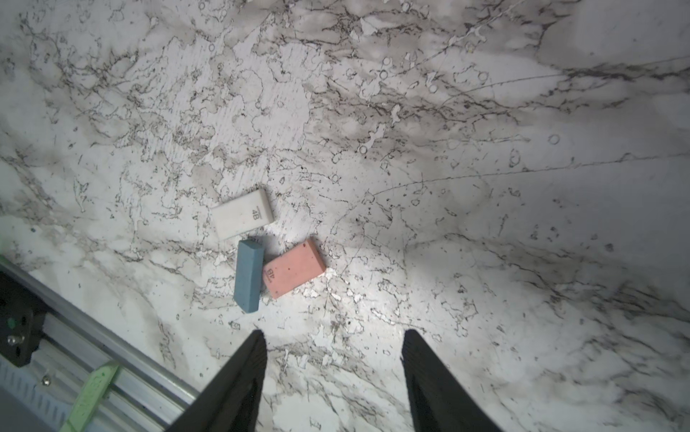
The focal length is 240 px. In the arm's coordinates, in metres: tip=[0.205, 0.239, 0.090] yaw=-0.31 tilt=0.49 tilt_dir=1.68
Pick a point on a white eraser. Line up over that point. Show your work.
White eraser: at (245, 213)
Going straight down, the gripper lands at: (362, 282)
Error right in the picture: about -0.086 m
Error up in the picture: about 0.046 m
Picture right, in the arm's axes = (cos(yaw), sin(yaw)) = (cos(-0.31), sin(-0.31)) = (0.952, -0.305)
Picture up, in the arm's axes = (-sin(yaw), cos(yaw)) = (0.305, 0.952)
Move = error right * picture right + error up * picture up = -0.086 * (0.952, -0.305) + 0.046 * (0.305, 0.952) = (-0.068, 0.070) m
New position = tip + move = (0.205, 0.239) + (-0.068, 0.070) = (0.137, 0.309) m
Distance to move = sqrt((-0.068)^2 + 0.070^2) = 0.098 m
Lined up to begin with (within 0.02 m)? 0.098 >= 0.02, so no
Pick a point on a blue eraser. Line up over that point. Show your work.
Blue eraser: at (250, 251)
Going straight down, the gripper lands at: (362, 282)
Error right in the picture: about -0.078 m
Error up in the picture: about 0.021 m
Picture right, in the arm's axes = (cos(yaw), sin(yaw)) = (cos(-0.31), sin(-0.31)) = (0.952, -0.305)
Picture up, in the arm's axes = (-sin(yaw), cos(yaw)) = (0.305, 0.952)
Move = error right * picture right + error up * picture up = -0.078 * (0.952, -0.305) + 0.021 * (0.305, 0.952) = (-0.068, 0.044) m
New position = tip + move = (0.205, 0.239) + (-0.068, 0.044) = (0.137, 0.283) m
Distance to move = sqrt((-0.068)^2 + 0.044^2) = 0.081 m
Lined up to begin with (within 0.02 m)? 0.081 >= 0.02, so no
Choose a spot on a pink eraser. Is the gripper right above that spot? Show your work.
Pink eraser: at (298, 266)
Going straight down, the gripper lands at: (362, 282)
Error right in the picture: about -0.044 m
Error up in the picture: about 0.011 m
Picture right, in the arm's axes = (cos(yaw), sin(yaw)) = (cos(-0.31), sin(-0.31)) = (0.952, -0.305)
Picture up, in the arm's axes = (-sin(yaw), cos(yaw)) = (0.305, 0.952)
Move = error right * picture right + error up * picture up = -0.044 * (0.952, -0.305) + 0.011 * (0.305, 0.952) = (-0.039, 0.024) m
New position = tip + move = (0.205, 0.239) + (-0.039, 0.024) = (0.166, 0.263) m
Distance to move = sqrt((-0.039)^2 + 0.024^2) = 0.046 m
Lined up (within 0.02 m)? 0.046 >= 0.02, so no
